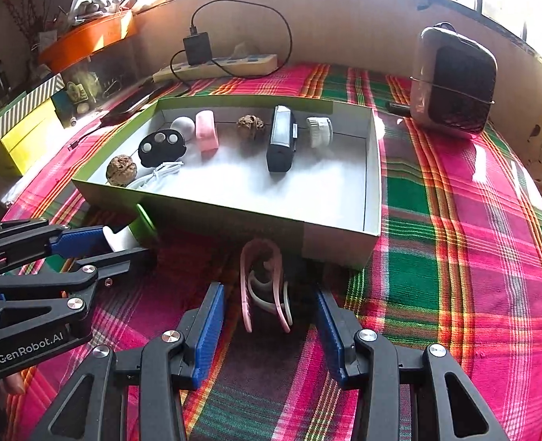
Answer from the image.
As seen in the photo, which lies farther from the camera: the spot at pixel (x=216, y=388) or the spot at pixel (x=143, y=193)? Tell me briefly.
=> The spot at pixel (x=143, y=193) is further.
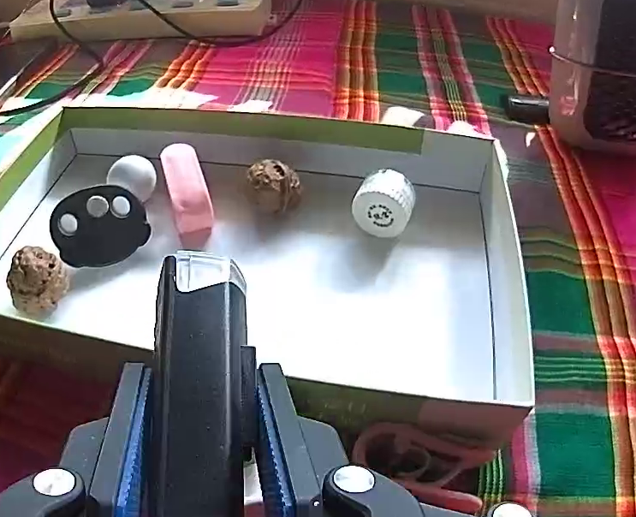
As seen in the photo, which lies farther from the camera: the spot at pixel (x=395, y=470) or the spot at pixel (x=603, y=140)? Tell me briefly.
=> The spot at pixel (x=603, y=140) is further.
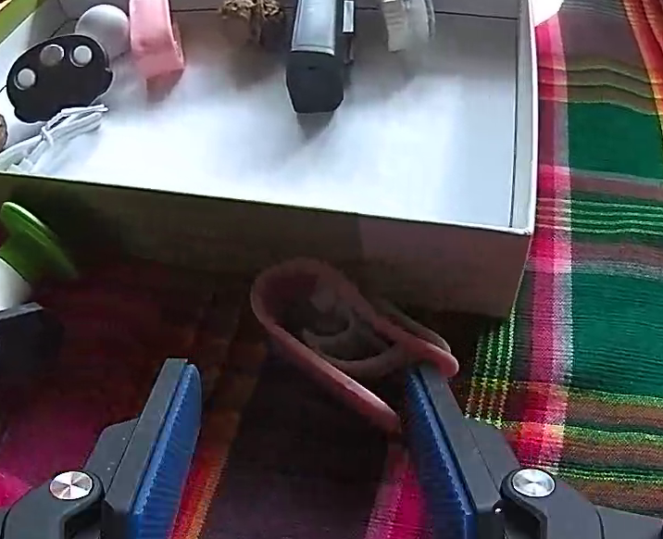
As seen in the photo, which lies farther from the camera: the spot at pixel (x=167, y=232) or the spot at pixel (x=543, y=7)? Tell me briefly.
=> The spot at pixel (x=543, y=7) is further.
